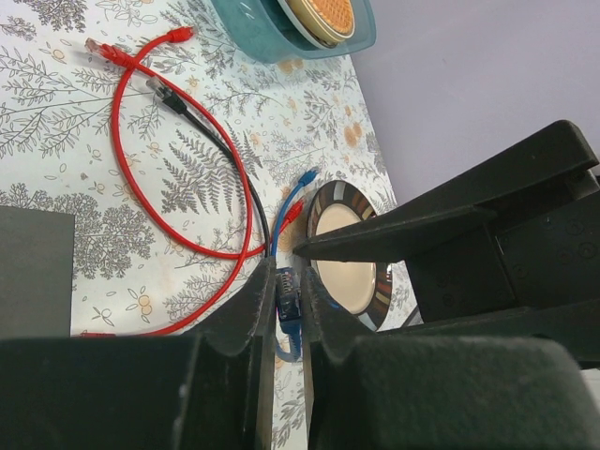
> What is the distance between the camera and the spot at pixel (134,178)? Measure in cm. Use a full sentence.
The distance from the camera to the spot at pixel (134,178) is 31.9cm.
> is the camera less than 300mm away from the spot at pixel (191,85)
No
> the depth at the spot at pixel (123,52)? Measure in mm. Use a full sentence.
Looking through the camera, the spot at pixel (123,52) is about 316mm away.
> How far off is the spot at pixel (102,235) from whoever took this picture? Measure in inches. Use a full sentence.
From where the picture was taken, the spot at pixel (102,235) is about 11.3in away.
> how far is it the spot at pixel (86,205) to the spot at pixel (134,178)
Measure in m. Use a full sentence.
The spot at pixel (86,205) and the spot at pixel (134,178) are 0.049m apart.
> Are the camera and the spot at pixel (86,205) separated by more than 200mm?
Yes
